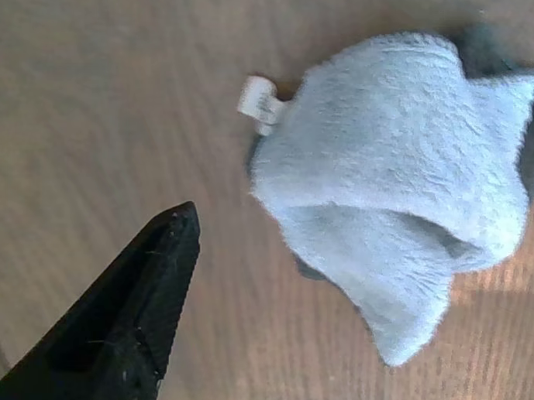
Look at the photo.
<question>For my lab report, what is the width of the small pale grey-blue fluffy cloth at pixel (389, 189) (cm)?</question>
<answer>Roughly 10.5 centimeters</answer>
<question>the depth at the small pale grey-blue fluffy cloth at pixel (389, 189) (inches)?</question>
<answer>Roughly 6.5 inches</answer>
